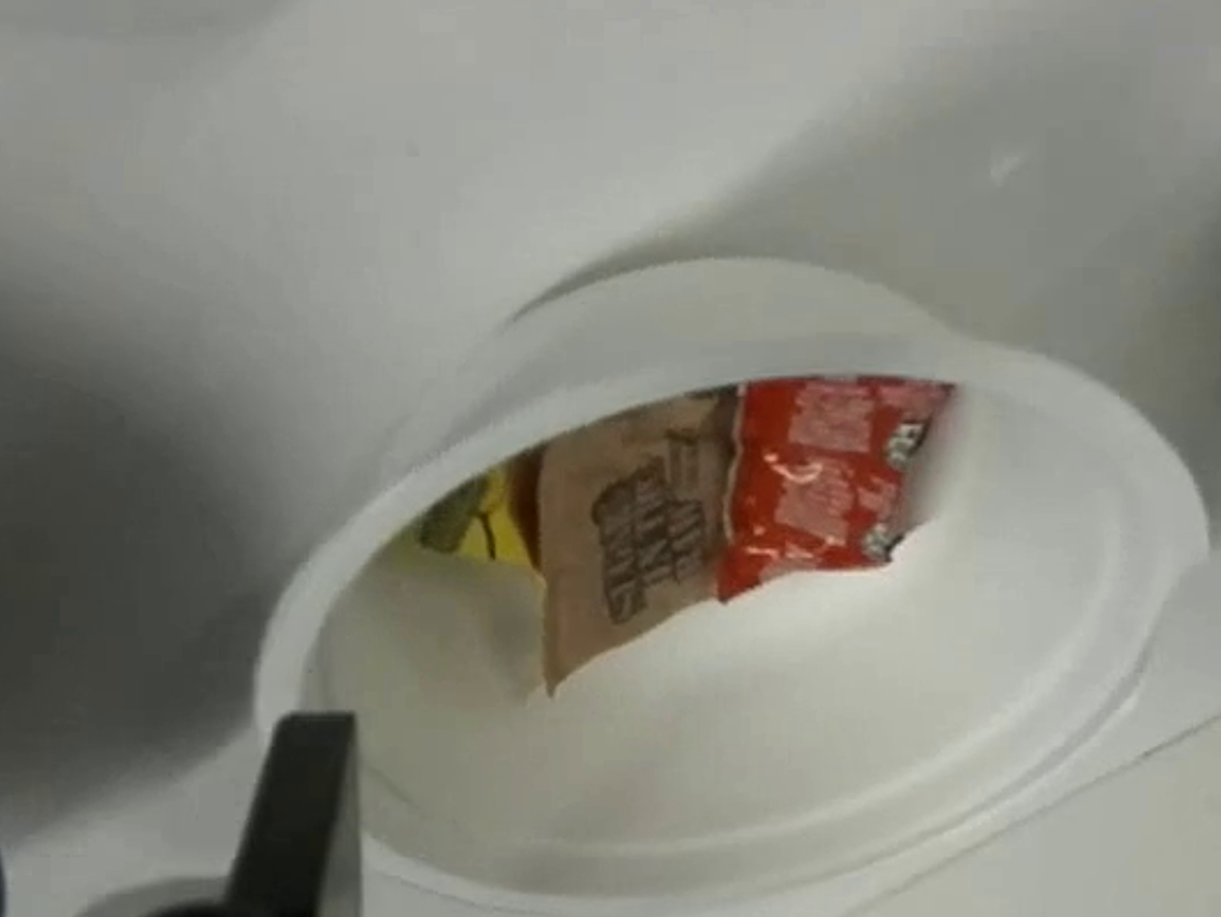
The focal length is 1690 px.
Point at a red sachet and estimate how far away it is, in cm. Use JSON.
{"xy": [830, 482], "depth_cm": 30.2}
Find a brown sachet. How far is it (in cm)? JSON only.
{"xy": [639, 542], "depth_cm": 31.1}
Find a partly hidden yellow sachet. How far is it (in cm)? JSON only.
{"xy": [494, 519], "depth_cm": 29.3}
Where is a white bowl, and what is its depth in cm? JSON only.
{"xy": [770, 731], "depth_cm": 34.0}
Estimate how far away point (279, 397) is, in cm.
28.9
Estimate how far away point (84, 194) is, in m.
0.250
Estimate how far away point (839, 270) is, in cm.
28.5
